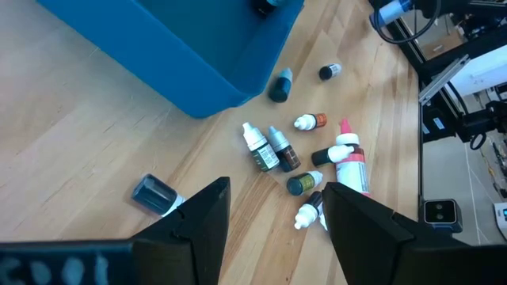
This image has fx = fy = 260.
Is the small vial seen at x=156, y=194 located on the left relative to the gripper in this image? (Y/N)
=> Y
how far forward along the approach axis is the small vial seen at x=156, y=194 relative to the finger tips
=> Projected onto the approach axis, the distance from the fingertips to the small vial seen at x=156, y=194 comes to 5.1 cm.
